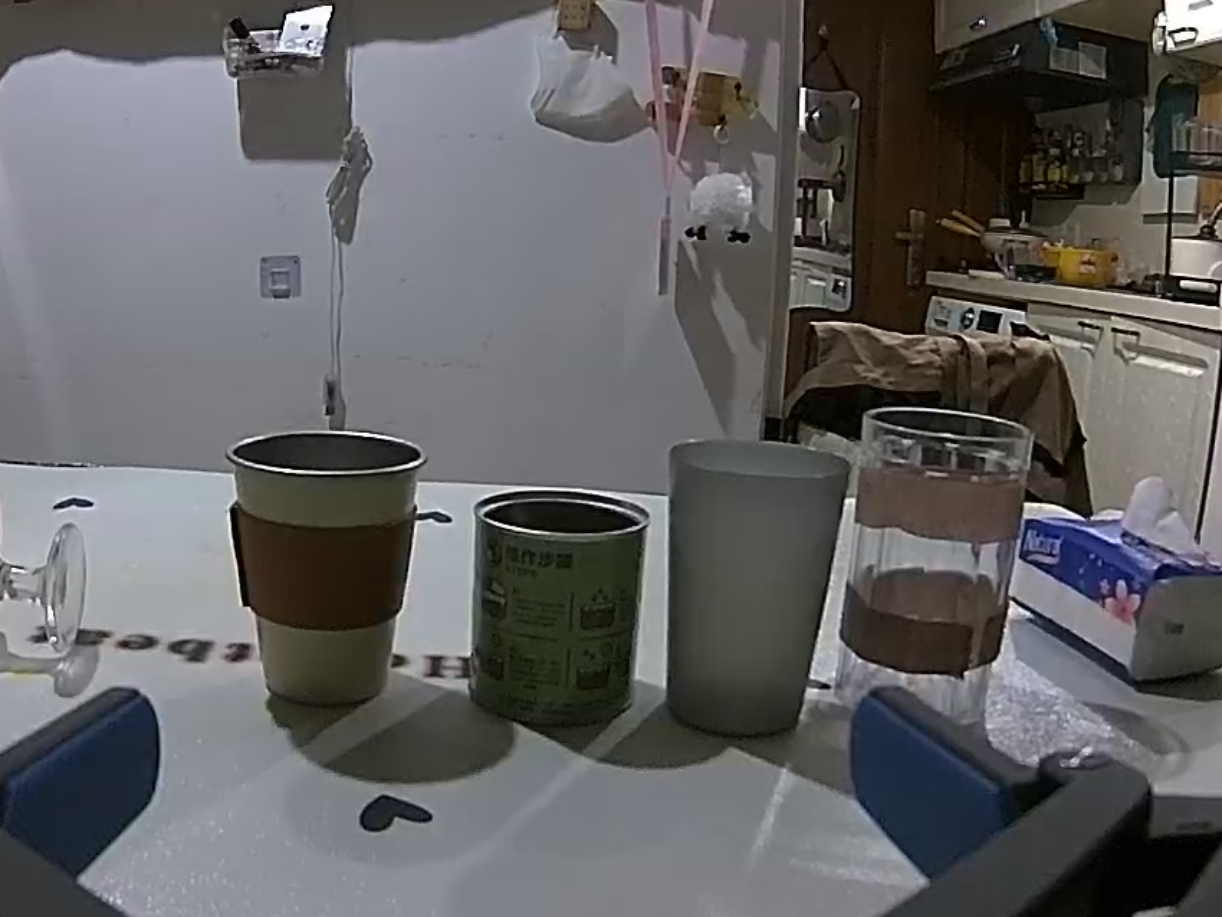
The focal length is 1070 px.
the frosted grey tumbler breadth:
6.5 centimetres
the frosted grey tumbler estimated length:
12.4 centimetres
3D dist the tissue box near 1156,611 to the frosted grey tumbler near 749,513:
23.6 centimetres
